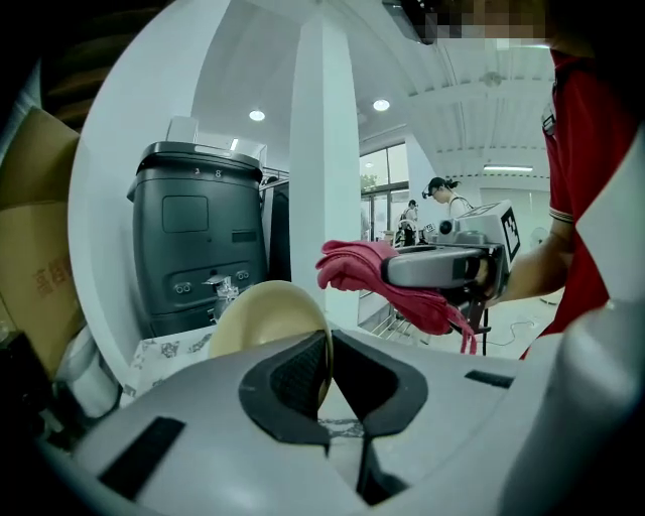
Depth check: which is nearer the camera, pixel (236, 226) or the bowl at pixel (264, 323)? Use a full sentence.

Out of pixel (236, 226) and the bowl at pixel (264, 323), closest to the camera is the bowl at pixel (264, 323).

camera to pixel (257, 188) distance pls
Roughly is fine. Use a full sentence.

From the lens, pixel (257, 188) is about 637 mm away.

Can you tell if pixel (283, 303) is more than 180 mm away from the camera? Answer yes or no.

no

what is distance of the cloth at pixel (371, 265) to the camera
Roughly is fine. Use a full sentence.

The cloth at pixel (371, 265) lies at roughly 122 mm from the camera.

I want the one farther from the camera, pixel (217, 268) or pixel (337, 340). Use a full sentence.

Comparing pixel (217, 268) with pixel (337, 340), the object at greater depth is pixel (217, 268).

